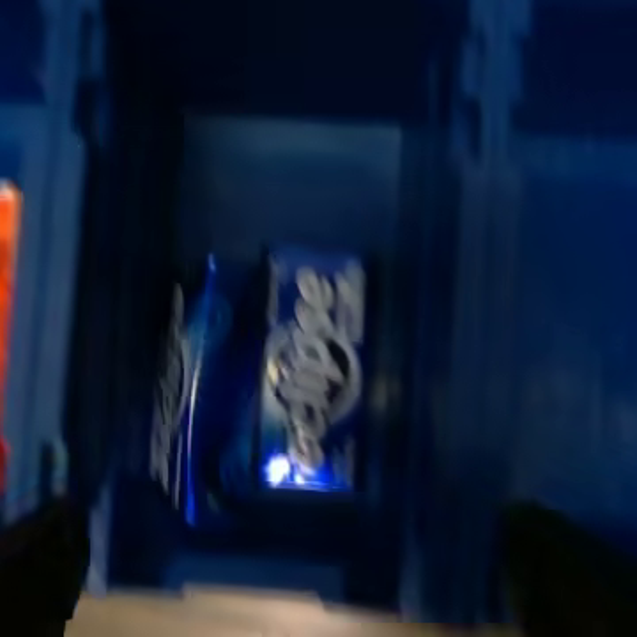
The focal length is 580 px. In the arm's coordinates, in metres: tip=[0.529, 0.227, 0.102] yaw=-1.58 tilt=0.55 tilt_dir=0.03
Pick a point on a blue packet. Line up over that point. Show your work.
Blue packet: pixel (310, 423)
Spot straight below the gripper: (310, 437)
Error right in the image ≈ 0.000 m
Error up in the image ≈ 0.004 m
Image right, in the arm's axes = (cos(yaw), sin(yaw)) = (cos(-1.58), sin(-1.58)) = (-0.009, -1.000)
Image up, in the arm's axes = (-sin(yaw), cos(yaw)) = (1.000, -0.009)
Move = error right × image right + error up × image up = 0.000 × (-0.009, -1.000) + 0.004 × (1.000, -0.009) = (0.004, 0.000) m
Target = tip + move = (0.529, 0.227) + (0.004, 0.000) = (0.533, 0.227) m
Distance to move = √(0.004² + 0.000²) = 0.004 m
Lined up before moving (within 0.02 m)? 0.004 < 0.02, so yes
